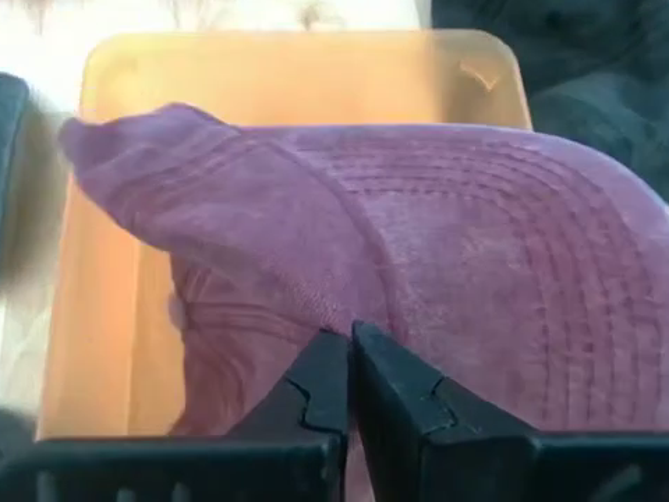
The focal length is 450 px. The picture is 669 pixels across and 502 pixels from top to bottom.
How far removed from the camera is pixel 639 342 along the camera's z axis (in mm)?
114

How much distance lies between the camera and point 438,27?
0.29 metres

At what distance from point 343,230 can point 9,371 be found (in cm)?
18.2

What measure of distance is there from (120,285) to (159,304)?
0.066 ft

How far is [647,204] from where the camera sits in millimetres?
121

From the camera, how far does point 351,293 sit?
0.351 ft

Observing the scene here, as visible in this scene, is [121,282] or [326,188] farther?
[121,282]

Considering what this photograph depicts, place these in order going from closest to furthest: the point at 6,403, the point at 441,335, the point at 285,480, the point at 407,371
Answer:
the point at 285,480 → the point at 407,371 → the point at 441,335 → the point at 6,403

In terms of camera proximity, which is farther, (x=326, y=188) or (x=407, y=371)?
(x=326, y=188)

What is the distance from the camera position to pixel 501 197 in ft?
0.40

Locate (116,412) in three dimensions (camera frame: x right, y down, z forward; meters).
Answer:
(-0.094, 0.069, 0.186)

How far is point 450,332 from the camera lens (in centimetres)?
11.3

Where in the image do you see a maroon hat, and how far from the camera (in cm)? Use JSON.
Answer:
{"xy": [436, 265], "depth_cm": 11.6}

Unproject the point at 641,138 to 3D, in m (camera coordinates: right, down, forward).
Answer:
(0.151, -0.055, 0.233)

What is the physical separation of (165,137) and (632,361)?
5.10 inches

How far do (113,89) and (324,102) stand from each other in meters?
0.10

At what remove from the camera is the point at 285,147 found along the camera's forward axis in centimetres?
12.2

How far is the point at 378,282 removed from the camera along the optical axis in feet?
0.36
